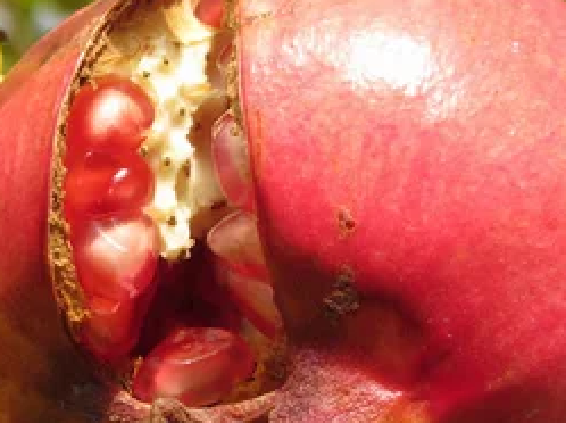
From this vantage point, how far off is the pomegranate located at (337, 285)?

Depth: 227 mm.

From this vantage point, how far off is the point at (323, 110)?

Depth: 228 mm.

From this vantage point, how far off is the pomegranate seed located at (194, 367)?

Depth: 244 mm.

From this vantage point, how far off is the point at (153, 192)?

Depth: 251 mm.

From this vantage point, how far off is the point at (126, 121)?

Depth: 249 mm.

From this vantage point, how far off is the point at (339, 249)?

Depth: 225 mm.

